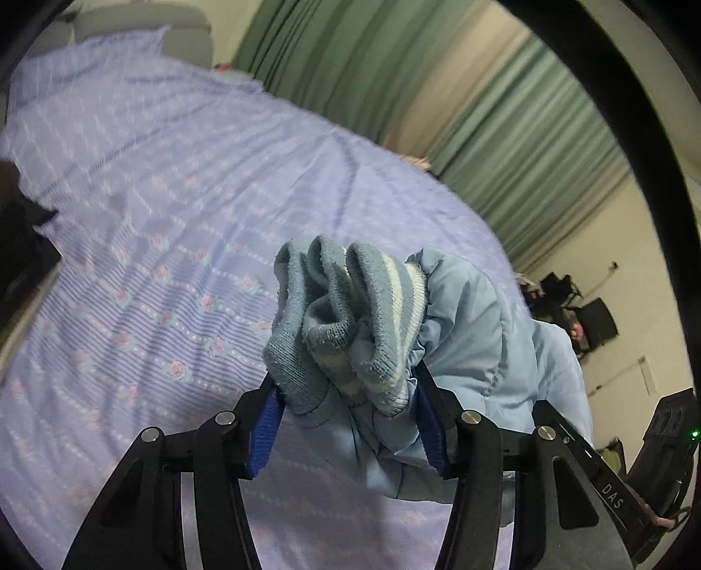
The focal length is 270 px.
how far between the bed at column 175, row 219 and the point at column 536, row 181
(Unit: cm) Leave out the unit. 233.3
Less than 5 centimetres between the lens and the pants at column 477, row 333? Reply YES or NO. NO
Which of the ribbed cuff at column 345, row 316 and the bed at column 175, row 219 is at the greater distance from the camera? bed
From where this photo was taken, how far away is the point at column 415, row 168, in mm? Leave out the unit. 1154
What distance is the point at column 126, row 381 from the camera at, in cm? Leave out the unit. 20.7
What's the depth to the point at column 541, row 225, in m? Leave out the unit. 1.873
